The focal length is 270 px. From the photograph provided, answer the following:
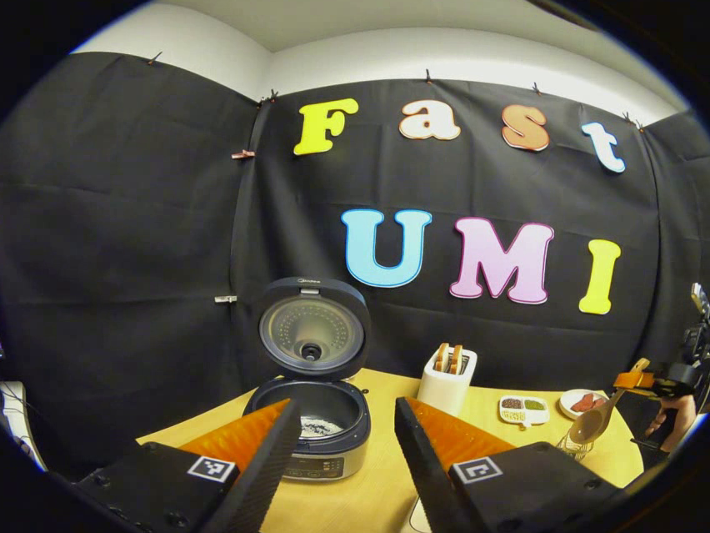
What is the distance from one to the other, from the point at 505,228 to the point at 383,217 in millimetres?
443

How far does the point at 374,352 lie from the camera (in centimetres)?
94.7

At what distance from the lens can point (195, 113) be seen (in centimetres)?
84.3

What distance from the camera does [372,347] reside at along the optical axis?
0.951m

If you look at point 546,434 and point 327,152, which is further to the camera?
point 327,152

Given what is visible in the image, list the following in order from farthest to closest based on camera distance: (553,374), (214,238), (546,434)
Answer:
(214,238) → (553,374) → (546,434)

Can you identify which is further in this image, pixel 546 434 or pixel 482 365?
pixel 482 365

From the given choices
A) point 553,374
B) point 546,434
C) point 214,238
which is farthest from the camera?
point 214,238

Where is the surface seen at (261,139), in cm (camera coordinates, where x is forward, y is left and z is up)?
(114.3, 46.3, 72.8)

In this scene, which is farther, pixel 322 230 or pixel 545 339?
pixel 322 230

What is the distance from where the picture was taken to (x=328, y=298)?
17.96 inches

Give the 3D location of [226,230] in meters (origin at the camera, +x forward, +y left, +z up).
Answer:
(1.076, 0.568, 0.187)

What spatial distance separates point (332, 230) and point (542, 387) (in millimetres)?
1069

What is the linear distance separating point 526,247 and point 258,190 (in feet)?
3.715

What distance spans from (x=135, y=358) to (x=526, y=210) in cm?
150.0

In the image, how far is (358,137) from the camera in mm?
1006

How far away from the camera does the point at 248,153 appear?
1.119m

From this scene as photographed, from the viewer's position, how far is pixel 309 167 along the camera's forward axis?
1070 mm

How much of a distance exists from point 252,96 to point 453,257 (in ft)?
4.835

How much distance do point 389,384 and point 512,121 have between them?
48.43 inches

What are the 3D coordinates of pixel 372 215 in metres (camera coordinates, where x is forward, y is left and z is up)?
(0.980, -0.064, 0.216)

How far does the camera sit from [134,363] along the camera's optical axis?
0.640 metres

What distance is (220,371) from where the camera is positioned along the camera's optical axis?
981 mm
